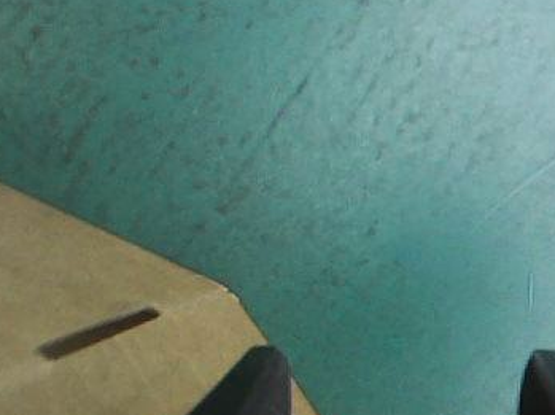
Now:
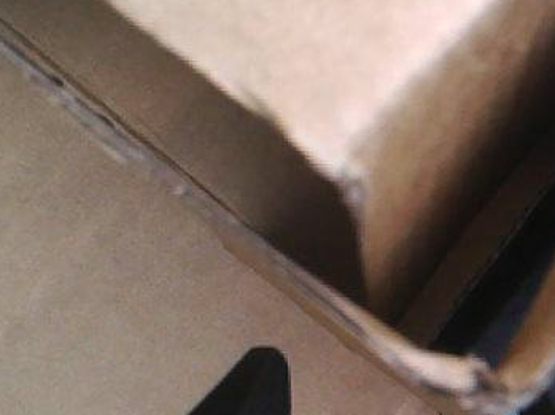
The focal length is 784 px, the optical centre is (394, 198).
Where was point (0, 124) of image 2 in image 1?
out of view
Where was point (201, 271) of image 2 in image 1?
out of view
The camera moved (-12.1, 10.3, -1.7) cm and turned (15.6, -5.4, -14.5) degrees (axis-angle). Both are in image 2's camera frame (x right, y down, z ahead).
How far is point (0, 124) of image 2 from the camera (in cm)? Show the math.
In image 1: out of view, so can't triangulate
Depth ≈ 28.7 cm
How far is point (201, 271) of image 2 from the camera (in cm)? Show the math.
In image 1: out of view, so can't triangulate
Depth ≈ 26.3 cm
